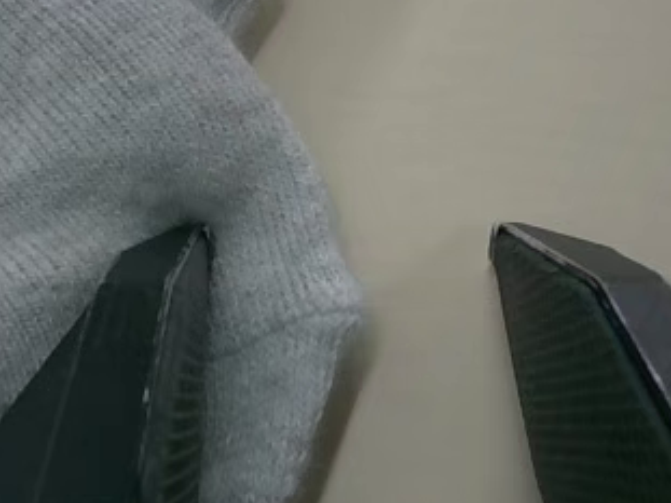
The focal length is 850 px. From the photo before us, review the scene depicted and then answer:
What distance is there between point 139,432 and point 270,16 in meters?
0.069

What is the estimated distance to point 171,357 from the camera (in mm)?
74

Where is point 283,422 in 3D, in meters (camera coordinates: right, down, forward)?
(-0.005, 0.017, 0.088)

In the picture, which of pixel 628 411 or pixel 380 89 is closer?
pixel 628 411

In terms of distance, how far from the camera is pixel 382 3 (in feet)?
0.378

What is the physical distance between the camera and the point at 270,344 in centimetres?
9.0

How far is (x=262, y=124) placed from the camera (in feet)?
0.308

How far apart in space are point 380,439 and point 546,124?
0.146ft

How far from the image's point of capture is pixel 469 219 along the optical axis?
0.106m

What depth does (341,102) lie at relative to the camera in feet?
0.364

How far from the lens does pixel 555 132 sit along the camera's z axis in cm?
10.8

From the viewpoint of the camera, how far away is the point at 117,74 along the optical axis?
0.089 metres

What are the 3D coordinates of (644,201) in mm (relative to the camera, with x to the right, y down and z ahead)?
(37, -6, 105)

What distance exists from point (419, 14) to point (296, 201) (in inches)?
1.48

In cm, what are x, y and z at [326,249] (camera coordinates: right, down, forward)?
(-0.1, 0.0, 9.3)

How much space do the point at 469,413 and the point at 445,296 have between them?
14mm

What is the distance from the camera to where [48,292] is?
8.6 cm

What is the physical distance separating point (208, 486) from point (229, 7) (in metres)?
0.059

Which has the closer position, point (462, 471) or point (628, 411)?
point (628, 411)

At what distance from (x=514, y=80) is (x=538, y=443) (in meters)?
0.046
